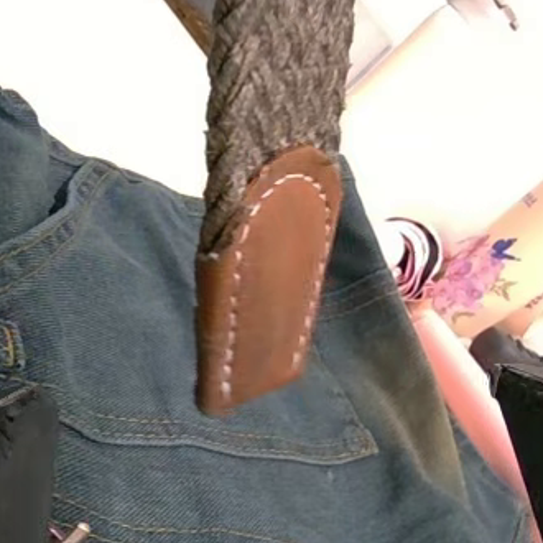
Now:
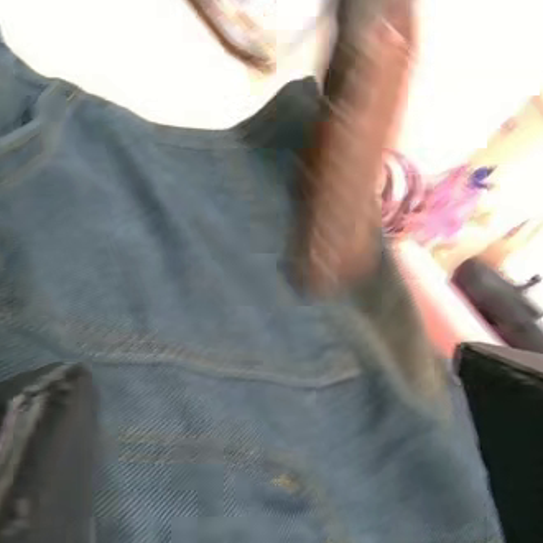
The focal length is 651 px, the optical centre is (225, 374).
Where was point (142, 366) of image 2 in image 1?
[161, 453]
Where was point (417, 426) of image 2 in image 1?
[434, 509]
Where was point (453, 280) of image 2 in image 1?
[473, 350]
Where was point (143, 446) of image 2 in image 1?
[159, 539]
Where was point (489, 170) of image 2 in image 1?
[511, 241]
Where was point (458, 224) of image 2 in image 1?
[479, 292]
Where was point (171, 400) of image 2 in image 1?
[189, 489]
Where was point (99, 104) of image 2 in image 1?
[132, 181]
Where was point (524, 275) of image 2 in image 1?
out of view
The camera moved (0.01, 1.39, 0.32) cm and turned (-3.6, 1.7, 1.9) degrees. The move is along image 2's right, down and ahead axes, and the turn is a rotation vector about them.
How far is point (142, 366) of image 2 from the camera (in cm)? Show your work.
In image 1: (161, 453)
Lens distortion: small
Without the rotation = (161, 453) rotated by (3.6, -1.7, -1.9) degrees = (144, 414)
Disparity in y = 414 - 366 = 48 px
Pixels from centre = 414 - 374 = 40 px
Depth = (focal length × move down - pixels from centre × move ahead) / disparity = (651 × 1.39 - 40 × 0.32) / 48 = (904.89 - 12.8) / 48 = 892.09 / 48 = 18.6 cm
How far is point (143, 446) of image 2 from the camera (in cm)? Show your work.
In image 1: (159, 539)
Lens distortion: small
Without the rotation = (159, 539) rotated by (3.6, -1.7, -1.9) degrees = (145, 499)
Disparity in y = 499 - 446 = 53 px
Pixels from centre = 499 - 374 = 125 px
Depth = (focal length × move down - pixels from centre × move ahead) / disparity = (651 × 1.39 - 125 × 0.32) / 53 = (904.89 - 40) / 53 = 864.89 / 53 = 16.3 cm
